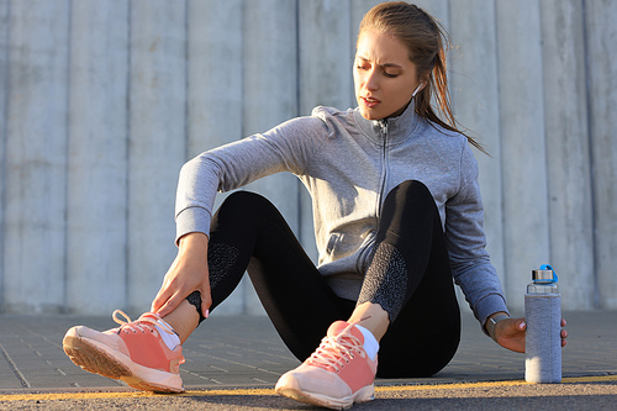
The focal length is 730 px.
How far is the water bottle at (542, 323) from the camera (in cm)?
154.3
